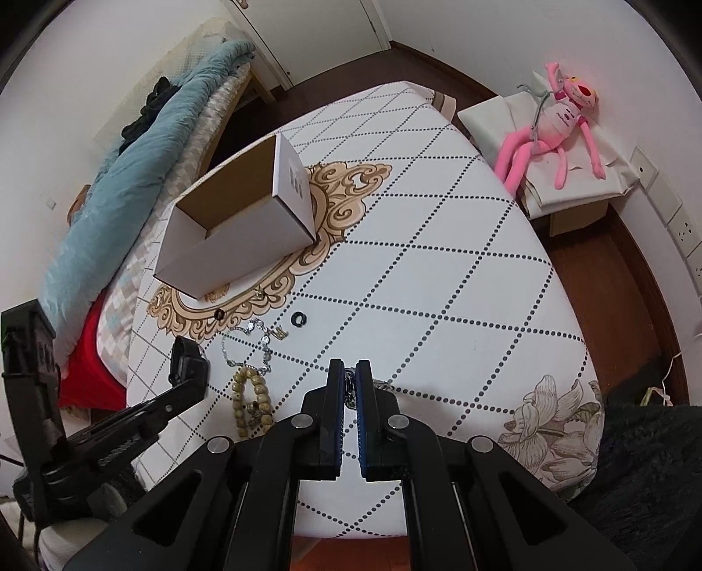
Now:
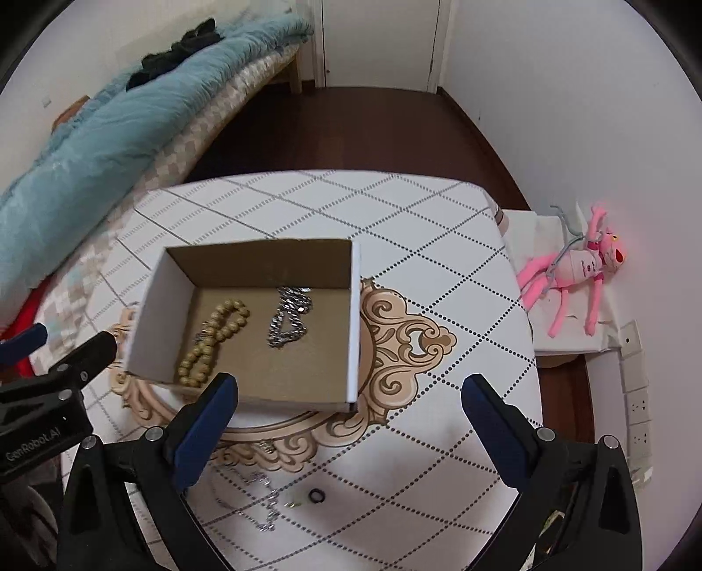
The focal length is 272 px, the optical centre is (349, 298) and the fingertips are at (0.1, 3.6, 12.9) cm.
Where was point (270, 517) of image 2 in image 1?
[265, 359]
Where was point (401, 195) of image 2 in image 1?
[335, 112]
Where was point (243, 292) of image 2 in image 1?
[235, 215]
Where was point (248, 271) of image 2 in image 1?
[231, 196]
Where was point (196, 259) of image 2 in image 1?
[196, 203]
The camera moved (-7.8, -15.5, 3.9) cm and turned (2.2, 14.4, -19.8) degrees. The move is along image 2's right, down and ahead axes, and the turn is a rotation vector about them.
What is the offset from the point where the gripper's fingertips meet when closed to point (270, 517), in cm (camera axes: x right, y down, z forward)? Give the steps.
Same point in image 1: (265, 359)
Lens distortion: too large to triangulate
Depth by eye ≈ 16.0 cm
Right of the camera ≈ -6.4 cm
Down from the camera ≈ 17.9 cm
Offset = (right, down, depth) − fingertips = (-6.4, 17.9, 16.0) − (0.1, 3.6, 12.9) = (-6.5, 14.3, 3.1) cm
Is that point where the fingertips would close? no
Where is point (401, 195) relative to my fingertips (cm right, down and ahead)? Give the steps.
Same point in image 1: (335, 112)
Lens distortion: too large to triangulate
Depth by eye ≈ 32.4 cm
Right of the camera ≈ 6.7 cm
Down from the camera ≈ -13.2 cm
Offset = (right, down, depth) − fingertips = (6.7, -13.2, 32.4) − (0.1, 3.6, 12.9) = (6.6, -16.8, 19.5) cm
Is that point where the fingertips would close? no
